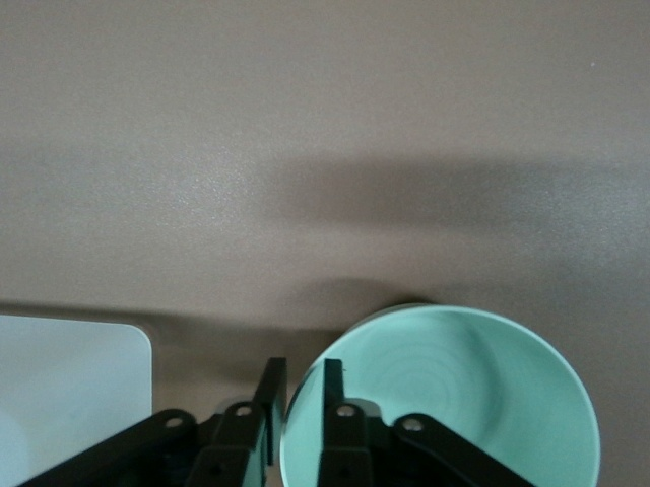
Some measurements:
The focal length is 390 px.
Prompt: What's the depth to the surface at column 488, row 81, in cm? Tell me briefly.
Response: The distance between the lens and the surface at column 488, row 81 is 17.4 centimetres.

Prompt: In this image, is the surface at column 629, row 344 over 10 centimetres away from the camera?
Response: Yes

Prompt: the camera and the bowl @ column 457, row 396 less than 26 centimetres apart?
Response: Yes

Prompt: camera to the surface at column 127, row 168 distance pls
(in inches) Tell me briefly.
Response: The surface at column 127, row 168 is at a depth of 7.3 inches.

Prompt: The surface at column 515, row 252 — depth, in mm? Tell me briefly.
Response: The camera is separated from the surface at column 515, row 252 by 182 millimetres.

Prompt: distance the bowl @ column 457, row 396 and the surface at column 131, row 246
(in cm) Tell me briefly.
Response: The bowl @ column 457, row 396 and the surface at column 131, row 246 are 17.4 centimetres apart.

